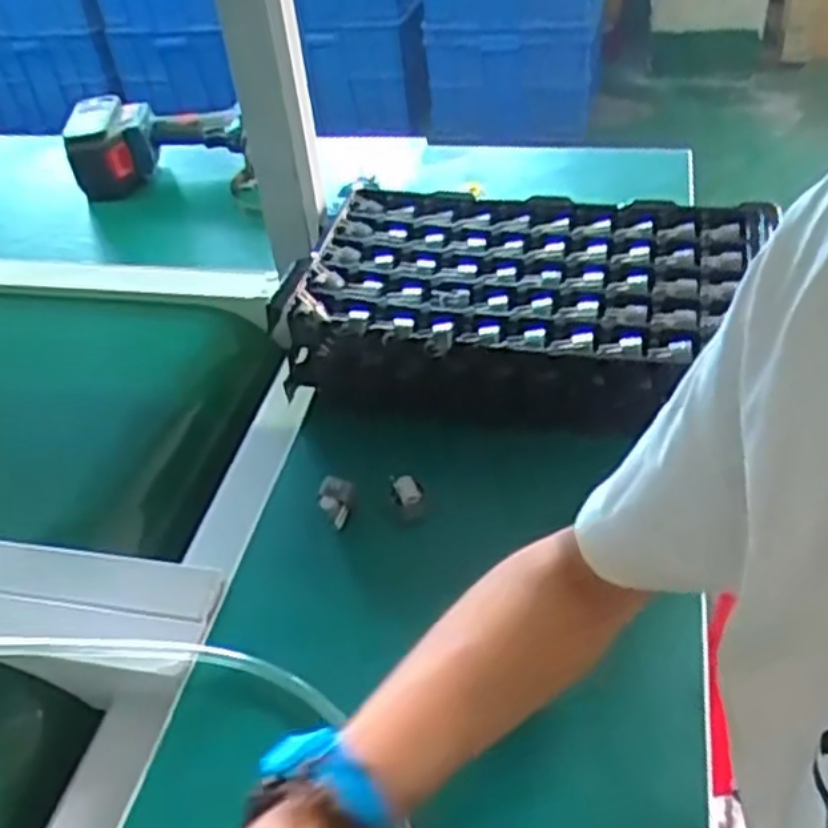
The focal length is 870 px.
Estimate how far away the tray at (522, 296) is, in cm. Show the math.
Opposite edges: (271, 299), (720, 319)
Real span ≈ 34.3 cm
Span in pixels = sqrt((720 - 271)^2 + (319 - 299)^2) = 449 px
Distance from the camera = focal length * real span / span in pixels = 870 * 34.3 / 449 = 66.5 cm
